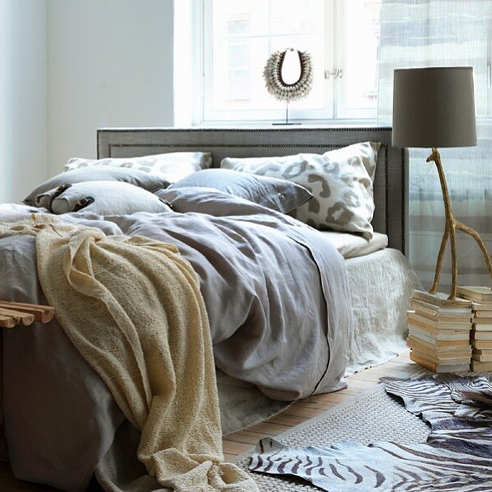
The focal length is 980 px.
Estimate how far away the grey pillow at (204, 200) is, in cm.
349.2
